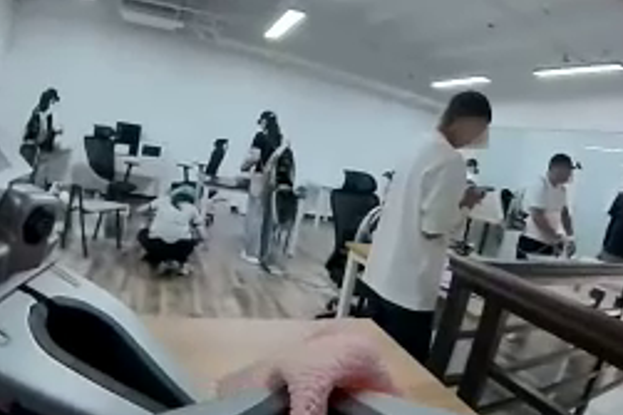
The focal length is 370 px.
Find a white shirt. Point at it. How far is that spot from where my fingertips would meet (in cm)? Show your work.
Where the fingertips would meet: at (286, 374), depth: about 10.7 cm
White shirt: at (420, 212), depth: about 138.8 cm
Ahead = object depth - fingertip depth = 138.8 - 10.7 = 128.1 cm
Right of the fingertips: about 42.8 cm
Down from the fingertips: about 0.1 cm
Total distance = sqrt(ahead^2 + right^2 + down^2) = sqrt(128.1^2 + 42.8^2 + 0.1^2) = 135.1 cm
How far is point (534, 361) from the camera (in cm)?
139.3
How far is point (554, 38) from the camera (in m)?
4.578
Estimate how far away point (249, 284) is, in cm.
356.9
